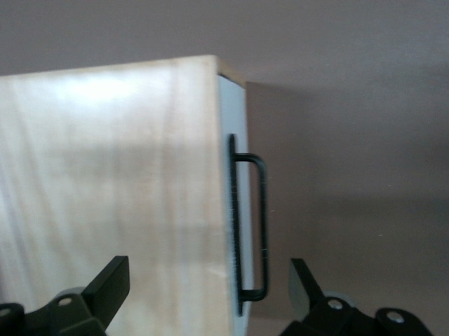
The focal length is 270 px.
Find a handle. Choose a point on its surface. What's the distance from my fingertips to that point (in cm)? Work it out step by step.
Where the fingertips would meet: at (209, 273), depth ≈ 16.4 cm
Handle: at (245, 294), depth ≈ 30.8 cm
Ahead = object depth − fingertip depth = 30.8 − 16.4 = 14.4 cm
Right of the fingertips ≈ 3.2 cm
Down from the fingertips ≈ 7.8 cm
Distance = √(ahead² + right² + down²) = √(14.4² + 3.2² + 7.8²) = 16.7 cm
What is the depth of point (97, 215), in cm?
25.7
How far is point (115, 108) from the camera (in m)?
0.23
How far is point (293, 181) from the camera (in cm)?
42.9
